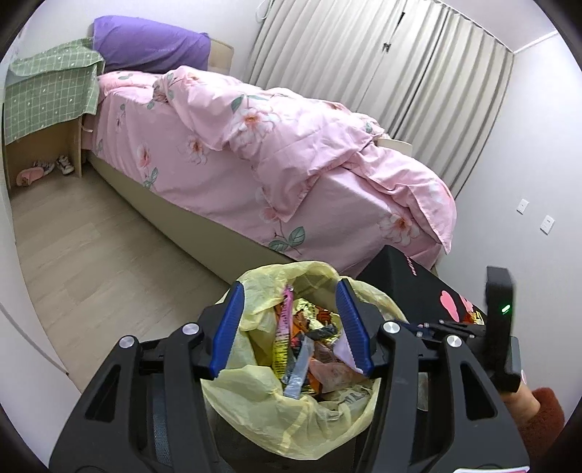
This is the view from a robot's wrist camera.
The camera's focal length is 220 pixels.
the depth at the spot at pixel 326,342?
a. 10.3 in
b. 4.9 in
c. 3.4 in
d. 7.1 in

a

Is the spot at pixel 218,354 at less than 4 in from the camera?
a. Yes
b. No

a

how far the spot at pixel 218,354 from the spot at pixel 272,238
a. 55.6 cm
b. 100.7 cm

a

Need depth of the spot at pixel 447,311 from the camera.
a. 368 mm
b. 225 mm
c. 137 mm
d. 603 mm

a

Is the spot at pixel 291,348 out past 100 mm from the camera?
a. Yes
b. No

a

